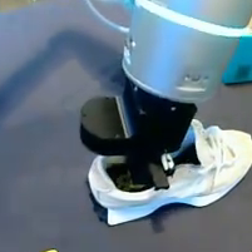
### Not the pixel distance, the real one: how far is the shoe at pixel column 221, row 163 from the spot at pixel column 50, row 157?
Close to 12 inches.

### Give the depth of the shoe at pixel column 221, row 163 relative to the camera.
Roughly 15 inches.

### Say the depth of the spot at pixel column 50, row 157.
Somewhere near 19 inches.

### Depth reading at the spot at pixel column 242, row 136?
The spot at pixel column 242, row 136 sits about 16 inches away.

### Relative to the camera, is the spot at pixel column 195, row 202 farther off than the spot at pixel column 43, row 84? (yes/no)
No

